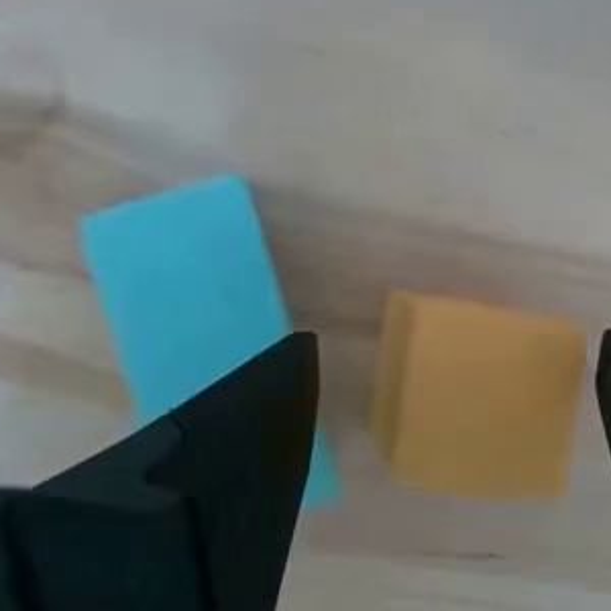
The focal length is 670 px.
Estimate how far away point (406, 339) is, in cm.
11.2
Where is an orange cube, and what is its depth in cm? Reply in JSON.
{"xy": [477, 390], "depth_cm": 11.0}
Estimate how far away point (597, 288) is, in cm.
14.4
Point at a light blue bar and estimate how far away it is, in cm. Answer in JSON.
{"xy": [192, 310], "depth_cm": 11.6}
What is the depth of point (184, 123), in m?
0.130
